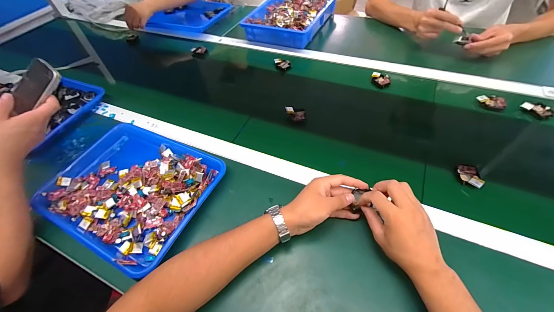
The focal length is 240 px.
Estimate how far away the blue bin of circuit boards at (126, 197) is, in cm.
50.0
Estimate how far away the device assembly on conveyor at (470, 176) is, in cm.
46.4
